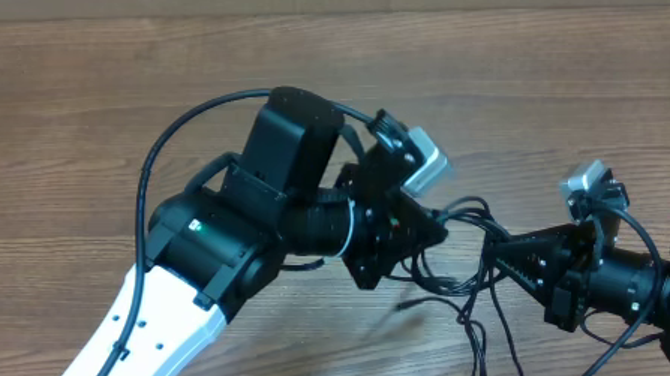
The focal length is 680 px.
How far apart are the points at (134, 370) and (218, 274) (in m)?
0.08
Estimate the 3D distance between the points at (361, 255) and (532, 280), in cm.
18.0
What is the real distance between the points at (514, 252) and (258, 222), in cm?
26.4
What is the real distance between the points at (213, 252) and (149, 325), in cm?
6.1
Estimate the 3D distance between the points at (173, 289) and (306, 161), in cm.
13.1
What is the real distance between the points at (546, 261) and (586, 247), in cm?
3.6
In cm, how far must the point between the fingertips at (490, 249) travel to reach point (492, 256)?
0.8
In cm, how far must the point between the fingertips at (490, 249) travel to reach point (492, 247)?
0.9
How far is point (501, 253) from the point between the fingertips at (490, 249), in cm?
1.6
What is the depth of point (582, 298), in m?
0.59
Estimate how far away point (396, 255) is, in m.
0.60
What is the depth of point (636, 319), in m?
0.58
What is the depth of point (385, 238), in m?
0.54
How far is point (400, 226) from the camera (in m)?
0.54
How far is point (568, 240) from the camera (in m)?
0.60
